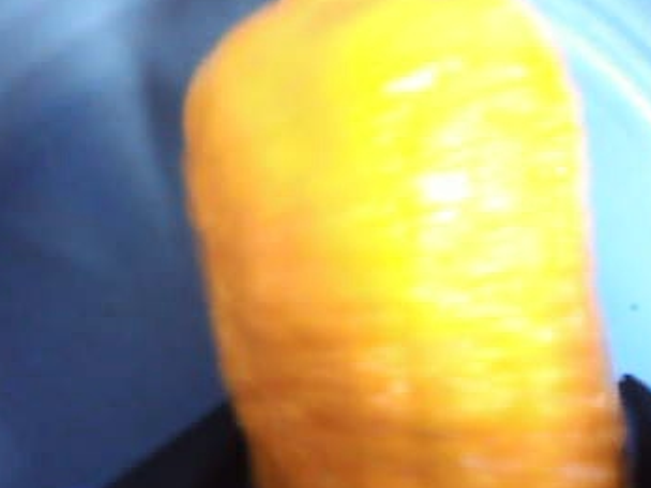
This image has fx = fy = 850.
Not the pixel distance, the real one: how far is the spot at column 289, row 6 from the spot at column 137, row 136, in centimeters? No need to be exact. 6
Is the spot at column 137, row 136 or the spot at column 289, row 6 the nearer one? spot at column 289, row 6
Quick one: depth of the spot at column 25, row 351, in centimeters? No need to be exact. 15
The spot at column 21, row 6 — depth, in centimeters? No need to be exact. 15
From the viewpoint of this shot, is the spot at column 173, row 305 under 40 centimeters away? Answer yes or no. yes
How far does the spot at column 468, row 243 sit from the spot at column 25, row 351, in centimeters? No need to be exact. 9
